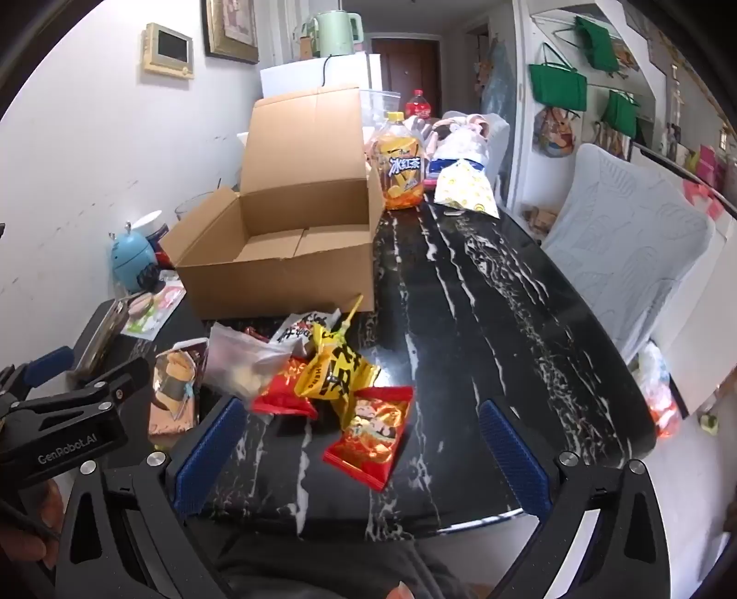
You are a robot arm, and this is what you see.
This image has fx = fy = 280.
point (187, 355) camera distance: 0.237 metres.
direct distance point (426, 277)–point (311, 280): 0.160 metres.
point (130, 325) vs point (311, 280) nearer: Point (311, 280).
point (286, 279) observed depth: 0.288 metres.
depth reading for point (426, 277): 0.370 metres.
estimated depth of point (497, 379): 0.245 metres.
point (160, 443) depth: 0.195 metres.
